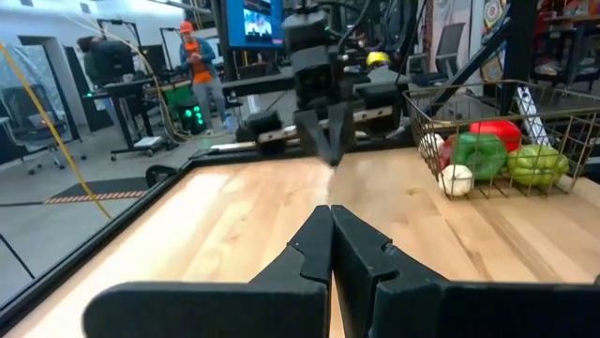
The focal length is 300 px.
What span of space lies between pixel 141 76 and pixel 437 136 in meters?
4.804

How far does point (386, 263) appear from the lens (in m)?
0.065

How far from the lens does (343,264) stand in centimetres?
8.6

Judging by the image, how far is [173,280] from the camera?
360 mm

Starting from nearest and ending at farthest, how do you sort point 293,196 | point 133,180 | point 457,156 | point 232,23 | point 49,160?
point 457,156 → point 293,196 → point 232,23 → point 133,180 → point 49,160

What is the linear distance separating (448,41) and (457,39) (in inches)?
3.67

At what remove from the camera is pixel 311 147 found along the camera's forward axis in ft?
1.242

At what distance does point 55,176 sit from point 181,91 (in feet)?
7.653

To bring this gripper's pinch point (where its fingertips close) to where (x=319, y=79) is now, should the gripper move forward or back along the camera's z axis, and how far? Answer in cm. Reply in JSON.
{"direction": "forward", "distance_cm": 26.9}

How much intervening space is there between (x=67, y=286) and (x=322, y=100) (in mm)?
394

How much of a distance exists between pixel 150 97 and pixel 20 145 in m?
1.994

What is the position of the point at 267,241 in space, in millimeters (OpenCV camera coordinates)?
(-47, 94, 410)

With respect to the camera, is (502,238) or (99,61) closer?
(502,238)

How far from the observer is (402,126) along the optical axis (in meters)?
0.735

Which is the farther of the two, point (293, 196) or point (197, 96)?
point (197, 96)

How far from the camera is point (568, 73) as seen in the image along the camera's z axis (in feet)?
11.930

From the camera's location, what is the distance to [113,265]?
40.4 centimetres

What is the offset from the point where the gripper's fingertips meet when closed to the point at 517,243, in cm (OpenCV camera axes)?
(23.1, 6.1, 22.8)

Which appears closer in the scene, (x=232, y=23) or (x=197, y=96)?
(x=232, y=23)

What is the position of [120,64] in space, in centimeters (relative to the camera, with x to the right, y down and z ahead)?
(-237.5, -140.6, 393.1)

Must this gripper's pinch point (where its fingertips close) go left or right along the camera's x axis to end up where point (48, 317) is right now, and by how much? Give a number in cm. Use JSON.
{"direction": "left", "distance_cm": 28.8}

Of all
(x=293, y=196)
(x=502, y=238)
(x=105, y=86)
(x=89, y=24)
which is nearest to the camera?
(x=502, y=238)

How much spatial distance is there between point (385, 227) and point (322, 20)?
287mm

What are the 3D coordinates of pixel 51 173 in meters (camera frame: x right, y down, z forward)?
(-3.402, 0.016, 4.067)

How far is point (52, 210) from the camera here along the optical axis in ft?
9.527

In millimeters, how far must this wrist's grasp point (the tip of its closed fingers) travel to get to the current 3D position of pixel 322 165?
534

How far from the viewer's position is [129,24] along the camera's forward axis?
505.1cm
